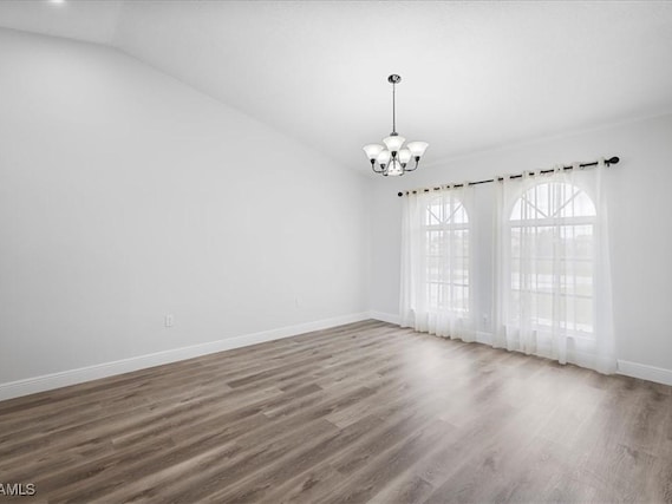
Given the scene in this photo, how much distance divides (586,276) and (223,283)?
4.39 m

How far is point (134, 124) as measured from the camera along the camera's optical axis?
11.7 ft

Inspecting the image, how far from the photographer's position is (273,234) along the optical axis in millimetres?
4749

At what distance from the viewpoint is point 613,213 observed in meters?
3.53

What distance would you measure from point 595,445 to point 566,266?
85.4 inches

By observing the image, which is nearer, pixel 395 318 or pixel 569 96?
pixel 569 96

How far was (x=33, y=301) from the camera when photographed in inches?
117

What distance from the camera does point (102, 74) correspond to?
3370 mm

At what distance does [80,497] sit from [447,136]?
4.83 meters

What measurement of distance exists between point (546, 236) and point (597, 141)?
3.87 feet

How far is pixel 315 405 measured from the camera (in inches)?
109

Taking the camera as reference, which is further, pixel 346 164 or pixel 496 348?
pixel 346 164

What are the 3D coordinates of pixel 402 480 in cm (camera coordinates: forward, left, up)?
(185, -38, -133)

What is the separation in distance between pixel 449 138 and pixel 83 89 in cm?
430

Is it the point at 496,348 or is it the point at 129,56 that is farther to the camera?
the point at 496,348

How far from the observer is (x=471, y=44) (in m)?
2.76

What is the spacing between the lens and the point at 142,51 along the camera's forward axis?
136 inches

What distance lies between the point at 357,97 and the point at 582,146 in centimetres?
270

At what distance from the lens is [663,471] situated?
1.95m

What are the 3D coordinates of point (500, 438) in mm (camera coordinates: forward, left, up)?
(2276, -1161, -1323)

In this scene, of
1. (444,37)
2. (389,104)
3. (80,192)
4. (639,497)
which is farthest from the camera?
(389,104)

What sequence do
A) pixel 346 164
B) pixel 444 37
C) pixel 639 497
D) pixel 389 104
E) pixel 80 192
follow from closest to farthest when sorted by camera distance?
pixel 639 497 < pixel 444 37 < pixel 80 192 < pixel 389 104 < pixel 346 164

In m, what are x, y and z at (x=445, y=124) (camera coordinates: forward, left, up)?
(4.06, -1.39, 1.62)
